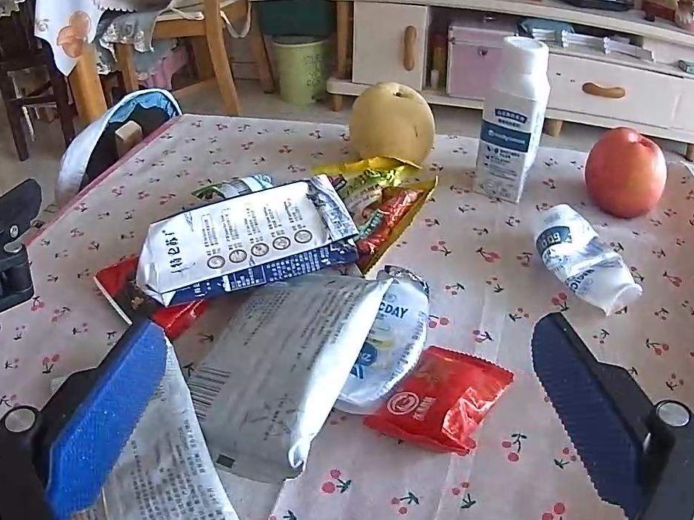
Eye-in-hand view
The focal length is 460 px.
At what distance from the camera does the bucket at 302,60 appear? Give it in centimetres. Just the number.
156.7
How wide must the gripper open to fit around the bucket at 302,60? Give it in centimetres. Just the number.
18.6
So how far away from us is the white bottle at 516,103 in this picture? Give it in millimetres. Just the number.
331
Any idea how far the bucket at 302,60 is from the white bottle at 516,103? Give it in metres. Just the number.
1.336
